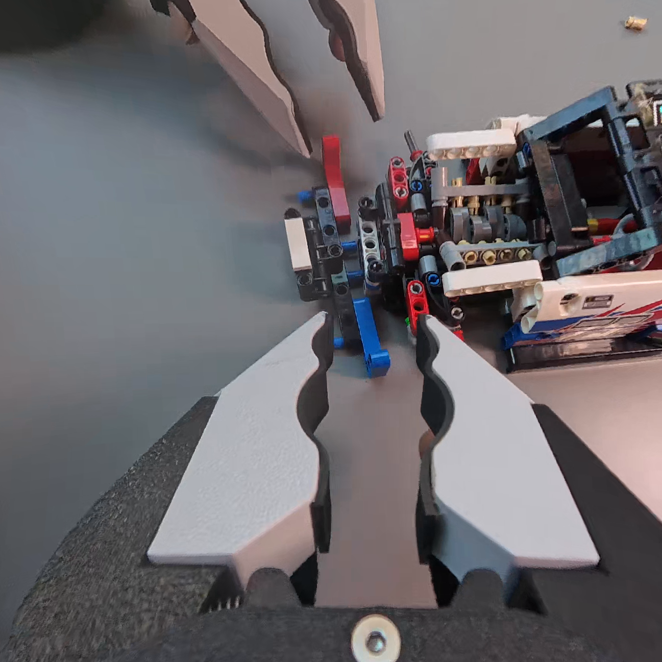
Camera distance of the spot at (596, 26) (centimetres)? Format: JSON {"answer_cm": 26.7}
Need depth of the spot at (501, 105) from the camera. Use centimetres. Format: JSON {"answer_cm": 24.4}
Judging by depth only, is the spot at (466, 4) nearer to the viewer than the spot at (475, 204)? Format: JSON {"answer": false}
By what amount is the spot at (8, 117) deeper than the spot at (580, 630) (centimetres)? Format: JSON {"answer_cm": 19.3}
